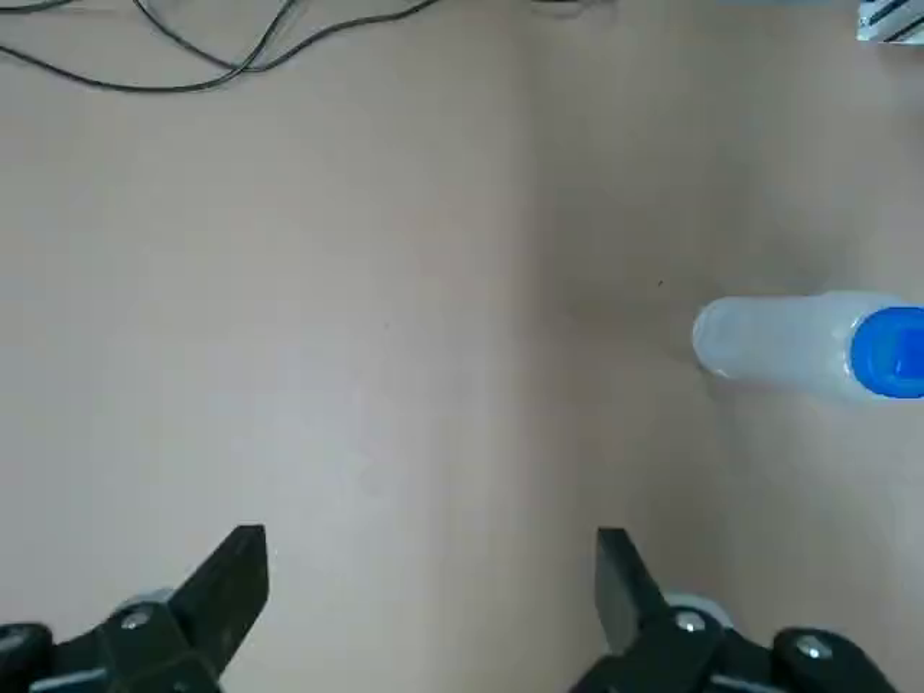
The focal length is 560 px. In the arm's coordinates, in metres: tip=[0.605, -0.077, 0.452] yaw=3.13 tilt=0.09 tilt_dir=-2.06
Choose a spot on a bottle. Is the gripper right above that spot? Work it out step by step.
Bottle: pixel (852, 345)
Going straight down, the gripper lands at: (447, 380)
Gap right in the image ≈ 0.276 m
Gap up in the image ≈ 0.046 m
Image right, in the arm's axes = (cos(yaw), sin(yaw)) = (cos(3.13), sin(3.13)) = (-1.000, 0.012)
Image up, in the arm's axes = (-sin(yaw), cos(yaw)) = (-0.012, -1.000)
Move = gap right * image right + gap up * image up = 0.276 * (-1.000, 0.012) + 0.046 * (-0.012, -1.000) = (-0.277, -0.043) m
Target = tip + move = (0.605, -0.077) + (-0.277, -0.043) = (0.328, -0.120) m
Distance to move = sqrt((-0.277)^2 + (-0.043)^2) = 0.280 m
Lined up (within 0.02 m)? 0.280 >= 0.02, so no
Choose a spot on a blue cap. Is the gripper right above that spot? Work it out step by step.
Blue cap: pixel (887, 350)
Going straight down, the gripper lands at: (447, 380)
Gap right in the image ≈ 0.287 m
Gap up in the image ≈ 0.043 m
Image right, in the arm's axes = (cos(yaw), sin(yaw)) = (cos(3.13), sin(3.13)) = (-1.000, 0.012)
Image up, in the arm's axes = (-sin(yaw), cos(yaw)) = (-0.012, -1.000)
Move = gap right * image right + gap up * image up = 0.287 * (-1.000, 0.012) + 0.043 * (-0.012, -1.000) = (-0.288, -0.040) m
Target = tip + move = (0.605, -0.077) + (-0.288, -0.040) = (0.317, -0.117) m
Distance to move = sqrt((-0.288)^2 + (-0.040)^2) = 0.291 m
Lined up (within 0.02 m)? 0.291 >= 0.02, so no
